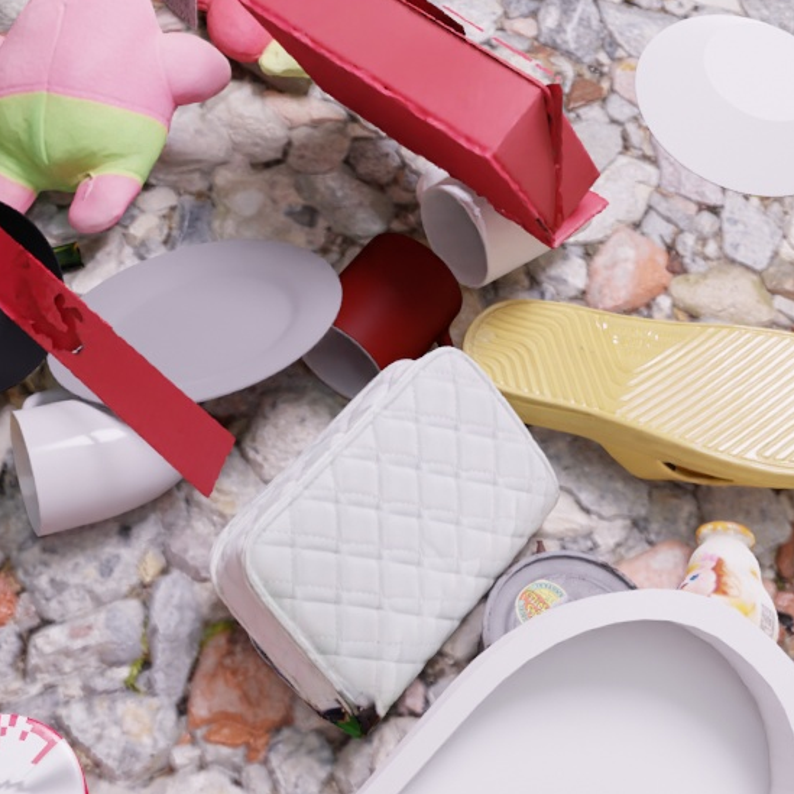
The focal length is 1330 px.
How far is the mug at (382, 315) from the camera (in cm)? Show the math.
Edge pixels: (440, 259), (320, 379)
Real size ≈ 10.6 cm
Size in the image = √((440 − 320)² + (379 − 259)²) = 170 px
Distance = focal length × real size / size in the image = 1330 × 10.6 / 170 = 82.9 cm
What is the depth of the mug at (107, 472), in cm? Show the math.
Edge pixels: (27, 517), (182, 476)
Real size ≈ 9.3 cm
Size in the image = √((182 − 27)² + (517 − 476)²) = 160 px
Distance = focal length × real size / size in the image = 1330 × 9.3 / 160 = 77.3 cm
